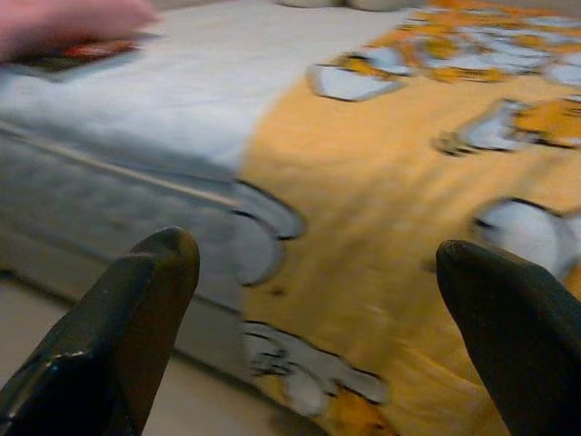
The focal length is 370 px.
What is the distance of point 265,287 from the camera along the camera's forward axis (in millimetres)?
502

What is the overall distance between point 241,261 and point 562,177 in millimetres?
376

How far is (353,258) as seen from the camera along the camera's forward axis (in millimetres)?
413

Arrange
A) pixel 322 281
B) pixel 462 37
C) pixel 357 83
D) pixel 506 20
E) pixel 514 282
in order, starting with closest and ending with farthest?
1. pixel 514 282
2. pixel 322 281
3. pixel 357 83
4. pixel 462 37
5. pixel 506 20

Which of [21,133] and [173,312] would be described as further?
[21,133]

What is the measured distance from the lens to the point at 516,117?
441 mm

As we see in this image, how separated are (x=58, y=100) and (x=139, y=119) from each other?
18.4 cm

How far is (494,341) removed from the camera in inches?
3.09

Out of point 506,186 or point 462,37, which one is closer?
point 506,186

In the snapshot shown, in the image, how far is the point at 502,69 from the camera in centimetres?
62.2

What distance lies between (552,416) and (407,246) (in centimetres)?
32.7

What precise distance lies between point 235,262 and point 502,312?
1.530 feet

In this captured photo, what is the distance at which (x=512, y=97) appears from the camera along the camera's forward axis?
1.636ft

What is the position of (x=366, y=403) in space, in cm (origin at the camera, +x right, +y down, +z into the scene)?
(10.1, 25.0, 49.2)

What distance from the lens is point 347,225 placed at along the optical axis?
0.41m

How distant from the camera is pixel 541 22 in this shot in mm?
995

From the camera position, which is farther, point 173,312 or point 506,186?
point 506,186

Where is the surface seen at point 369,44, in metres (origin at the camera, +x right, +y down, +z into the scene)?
(0.172, -0.371, 0.793)

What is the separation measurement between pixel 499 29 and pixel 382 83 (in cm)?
58.4

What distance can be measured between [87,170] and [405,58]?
57.3 centimetres

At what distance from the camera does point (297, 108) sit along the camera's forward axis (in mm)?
497

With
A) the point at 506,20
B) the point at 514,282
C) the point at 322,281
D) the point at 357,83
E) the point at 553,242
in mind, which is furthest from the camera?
the point at 506,20

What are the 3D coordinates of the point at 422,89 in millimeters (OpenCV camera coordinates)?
(189, -182, 527)
